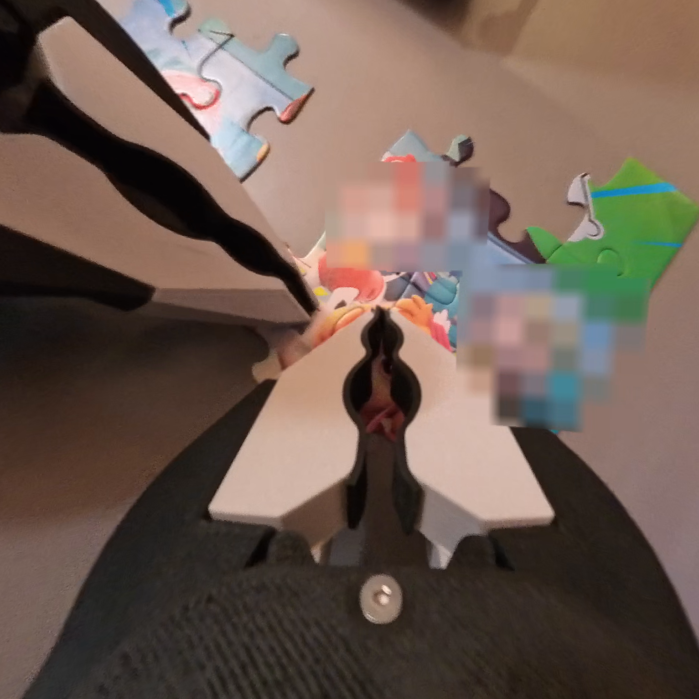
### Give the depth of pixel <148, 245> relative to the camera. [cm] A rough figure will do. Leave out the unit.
10

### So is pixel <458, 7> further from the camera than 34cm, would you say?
nope

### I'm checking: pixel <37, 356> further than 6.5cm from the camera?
yep

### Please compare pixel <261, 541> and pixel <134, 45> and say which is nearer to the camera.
pixel <261, 541>

